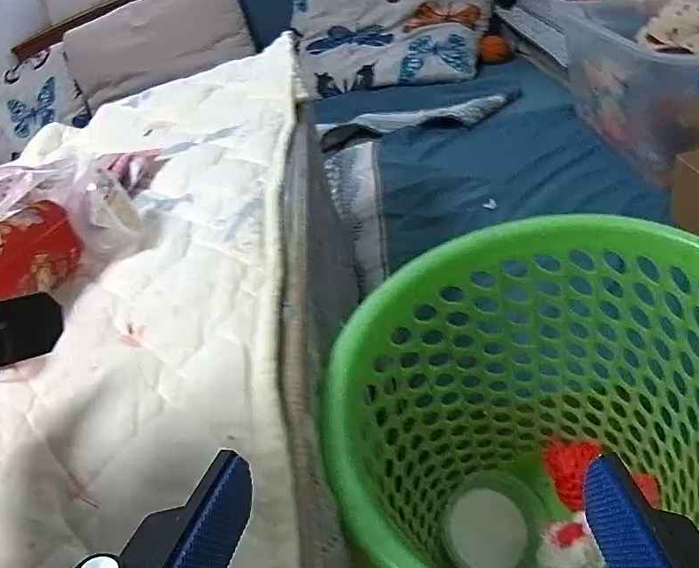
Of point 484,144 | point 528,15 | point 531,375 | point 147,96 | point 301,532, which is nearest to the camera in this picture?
point 301,532

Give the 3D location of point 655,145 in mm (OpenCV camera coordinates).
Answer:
(482, -232, 757)

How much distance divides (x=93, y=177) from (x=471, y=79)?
1.224 m

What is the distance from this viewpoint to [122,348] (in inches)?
10.82

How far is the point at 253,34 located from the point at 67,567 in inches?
65.75

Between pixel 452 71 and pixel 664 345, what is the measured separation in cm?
118.8

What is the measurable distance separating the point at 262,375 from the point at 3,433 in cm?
15.8

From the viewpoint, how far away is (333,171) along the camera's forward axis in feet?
3.457

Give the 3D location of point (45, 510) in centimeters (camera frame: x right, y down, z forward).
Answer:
(-13.9, 9.7, 20.1)

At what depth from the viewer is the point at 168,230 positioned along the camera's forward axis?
0.361 meters

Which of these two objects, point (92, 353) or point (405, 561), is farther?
point (92, 353)

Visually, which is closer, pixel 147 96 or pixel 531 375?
pixel 531 375

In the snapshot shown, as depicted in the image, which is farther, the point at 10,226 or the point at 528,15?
the point at 528,15

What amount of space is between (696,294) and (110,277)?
377 mm

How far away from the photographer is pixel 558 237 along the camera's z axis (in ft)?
1.082

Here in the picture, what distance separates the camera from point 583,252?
1.084ft

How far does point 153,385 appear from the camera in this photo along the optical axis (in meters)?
0.248

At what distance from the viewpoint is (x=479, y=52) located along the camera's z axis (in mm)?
1418

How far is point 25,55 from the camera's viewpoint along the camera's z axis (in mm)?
1834

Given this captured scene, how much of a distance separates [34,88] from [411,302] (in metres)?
1.775

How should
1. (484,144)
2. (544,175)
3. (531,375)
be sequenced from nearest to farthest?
(531,375) < (544,175) < (484,144)

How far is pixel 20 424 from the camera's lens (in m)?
0.247

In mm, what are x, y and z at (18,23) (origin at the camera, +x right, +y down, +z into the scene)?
(-1449, -1121, 1827)
